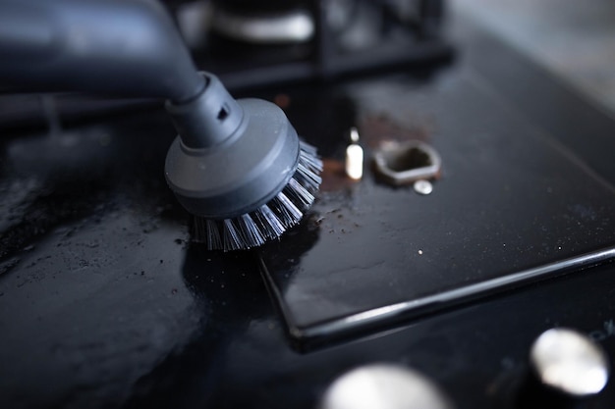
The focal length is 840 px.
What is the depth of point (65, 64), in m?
0.230
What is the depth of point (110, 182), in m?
0.330
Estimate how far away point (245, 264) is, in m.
0.292
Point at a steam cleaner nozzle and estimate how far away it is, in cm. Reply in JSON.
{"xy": [238, 169], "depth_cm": 26.6}
